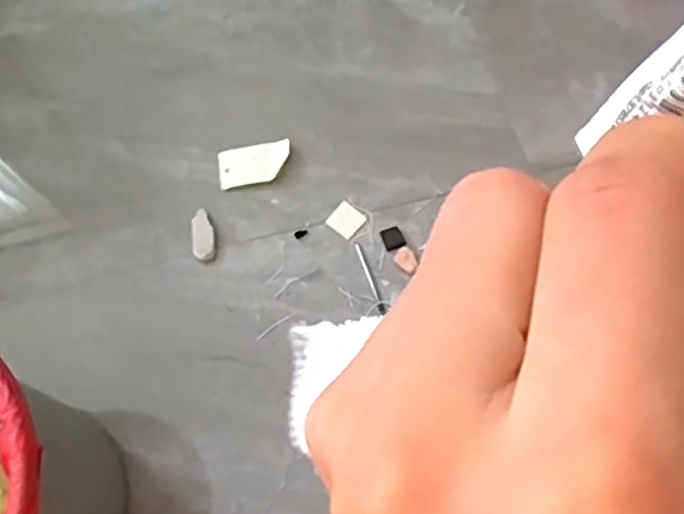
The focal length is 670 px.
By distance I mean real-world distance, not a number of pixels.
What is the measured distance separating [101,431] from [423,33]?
0.60 meters

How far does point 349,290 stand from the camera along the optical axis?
73.6 cm

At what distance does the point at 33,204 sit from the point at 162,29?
0.912 feet

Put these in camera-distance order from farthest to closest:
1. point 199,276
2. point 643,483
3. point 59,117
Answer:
point 59,117 → point 199,276 → point 643,483

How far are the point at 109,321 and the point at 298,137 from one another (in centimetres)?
30.0

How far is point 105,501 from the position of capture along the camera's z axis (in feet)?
2.18

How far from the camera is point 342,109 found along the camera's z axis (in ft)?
2.65

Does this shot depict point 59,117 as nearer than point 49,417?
No

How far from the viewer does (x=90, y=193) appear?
2.617ft

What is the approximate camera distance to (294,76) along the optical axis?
32.43 inches

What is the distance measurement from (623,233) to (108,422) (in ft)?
2.23

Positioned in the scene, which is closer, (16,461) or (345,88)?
(16,461)

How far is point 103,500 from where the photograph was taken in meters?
0.66

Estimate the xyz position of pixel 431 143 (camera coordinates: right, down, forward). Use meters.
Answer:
(0.106, -0.135, 0.798)

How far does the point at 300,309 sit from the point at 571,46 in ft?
1.63

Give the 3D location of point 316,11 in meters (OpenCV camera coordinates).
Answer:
(-0.033, -0.315, 0.860)

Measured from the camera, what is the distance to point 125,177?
2.628 feet

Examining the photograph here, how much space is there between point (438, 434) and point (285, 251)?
0.68 m

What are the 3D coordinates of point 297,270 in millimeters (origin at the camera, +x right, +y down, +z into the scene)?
(-50, 15, 748)

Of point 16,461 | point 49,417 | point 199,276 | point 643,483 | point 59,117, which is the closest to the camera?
point 643,483

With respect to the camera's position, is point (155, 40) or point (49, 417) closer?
point (49, 417)

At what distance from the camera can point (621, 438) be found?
2.64 inches

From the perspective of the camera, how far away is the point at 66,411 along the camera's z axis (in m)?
0.67
